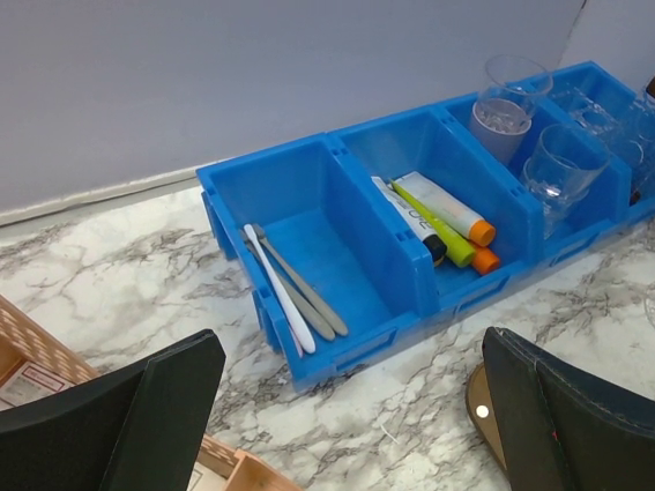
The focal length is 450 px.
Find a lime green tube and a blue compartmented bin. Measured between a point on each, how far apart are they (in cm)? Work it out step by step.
Lime green tube: at (460, 252), depth ≈ 53.8 cm
Blue compartmented bin: at (309, 190), depth ≈ 56.1 cm
Gap across the image ≈ 19.9 cm
Depth gap = 56.1 - 53.8 = 2.3 cm
Straight-line distance = √(gap across the image² + depth gap²) = √(19.9² + 2.3²) = 20.0 cm
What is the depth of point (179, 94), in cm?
54.2
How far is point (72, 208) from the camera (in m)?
0.571
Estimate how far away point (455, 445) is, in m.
0.450
